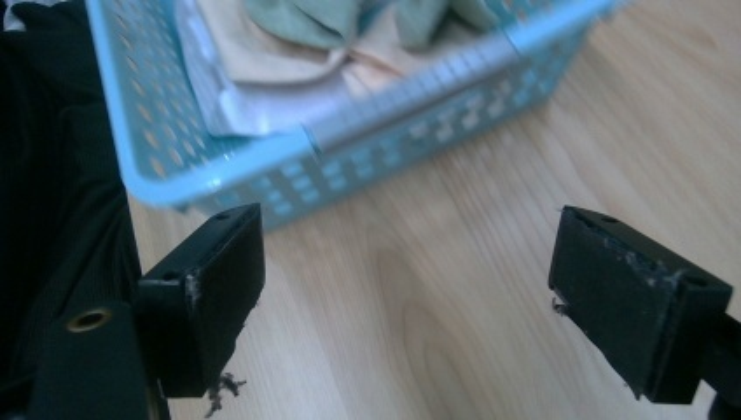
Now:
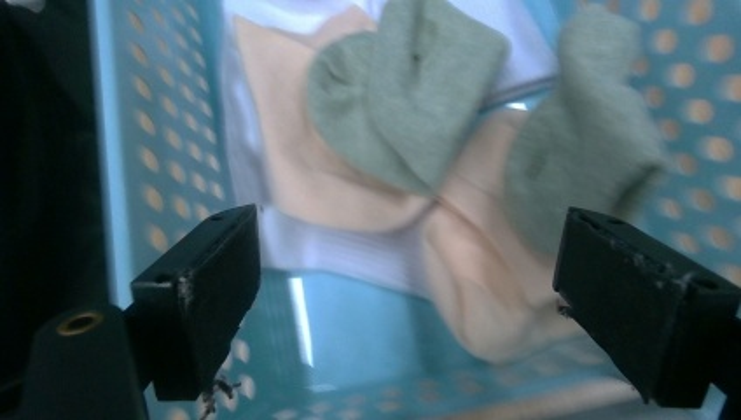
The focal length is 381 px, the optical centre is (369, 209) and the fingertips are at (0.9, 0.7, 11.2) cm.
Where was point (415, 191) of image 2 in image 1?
[333, 45]
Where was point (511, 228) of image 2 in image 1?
[404, 49]
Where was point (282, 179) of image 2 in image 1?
[230, 54]
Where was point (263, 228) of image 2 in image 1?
[221, 105]
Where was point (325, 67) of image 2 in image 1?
out of view
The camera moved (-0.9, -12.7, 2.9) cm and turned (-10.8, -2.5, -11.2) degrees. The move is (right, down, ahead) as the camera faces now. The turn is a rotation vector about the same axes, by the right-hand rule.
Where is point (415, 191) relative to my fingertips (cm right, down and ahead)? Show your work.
In image 1: (333, 45)
Lens distortion: small
Without the rotation = (333, 45) rotated by (10.8, 2.5, 11.2) degrees = (390, -51)
Shift in y = -51 - 191 = -242 px
Pixels from centre = -51 - 209 = -260 px
Depth = (focal length * move down - pixels from centre * move ahead) / shift = (381 * (-12.7) - (-260) * 2.9) / (-242) = (-4838.7 - (-754)) / (-242) = -4084.7 / (-242) = 16.9 cm
Right of the camera = (x - centre x) * depth / focal length = (415 - 369) * 16.9 / 381 = 2.0 cm
Down from the camera = (y - centre y) * depth / focal length = (191 - 209) * 16.9 / 381 = -0.8 cm
Offset = (right, down, depth) - fingertips = (2.0, -0.8, 16.9) - (0.9, 0.7, 11.2) = (1.1, -1.5, 5.7) cm
Between the fingers? no
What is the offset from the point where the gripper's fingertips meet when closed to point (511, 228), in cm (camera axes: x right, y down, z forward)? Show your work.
In image 1: (404, 49)
Lens distortion: small
Without the rotation = (404, 49) rotated by (10.8, 2.5, 11.2) degrees = (467, -32)
Shift in y = -32 - 228 = -260 px
Pixels from centre = -32 - 209 = -241 px
Depth = (focal length * move down - pixels from centre * move ahead) / shift = (381 * (-12.7) - (-241) * 2.9) / (-260) = (-4838.7 - (-698.9)) / (-260) = -4139.8 / (-260) = 15.9 cm
Right of the camera = (x - centre x) * depth / focal length = (511 - 369) * 15.9 / 381 = 5.9 cm
Down from the camera = (y - centre y) * depth / focal length = (228 - 209) * 15.9 / 381 = 0.8 cm
Offset = (right, down, depth) - fingertips = (5.9, 0.8, 15.9) - (0.9, 0.7, 11.2) = (5.0, 0.1, 4.7) cm
Between the fingers? no
